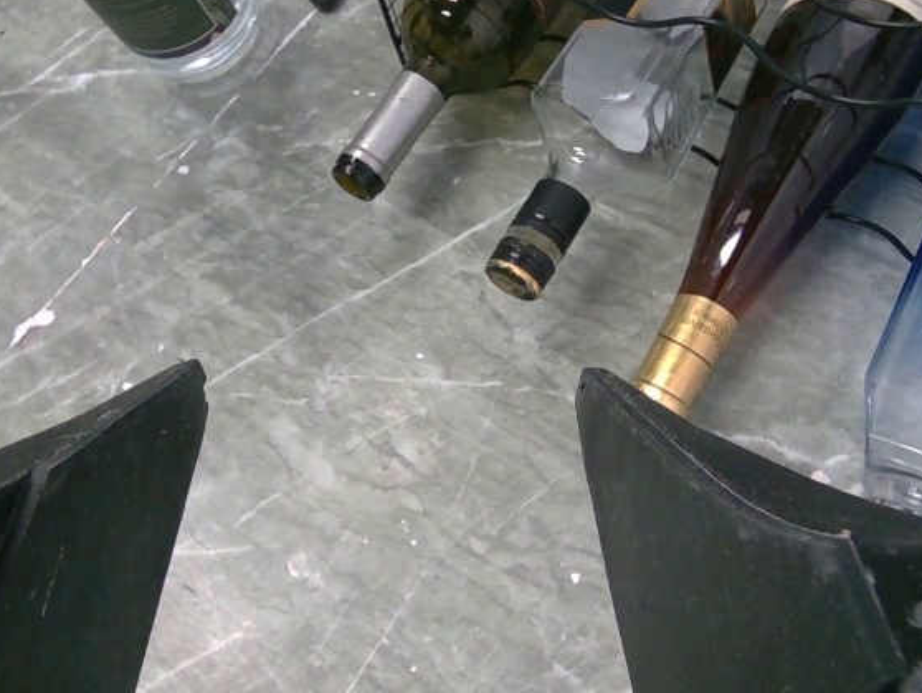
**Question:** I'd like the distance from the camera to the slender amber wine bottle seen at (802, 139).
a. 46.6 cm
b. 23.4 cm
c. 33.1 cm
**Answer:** c. 33.1 cm

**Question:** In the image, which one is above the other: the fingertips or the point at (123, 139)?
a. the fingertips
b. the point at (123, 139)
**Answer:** b. the point at (123, 139)

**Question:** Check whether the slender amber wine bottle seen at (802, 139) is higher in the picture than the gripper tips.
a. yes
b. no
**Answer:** a. yes

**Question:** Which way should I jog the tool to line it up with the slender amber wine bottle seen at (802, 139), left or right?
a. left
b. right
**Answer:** b. right

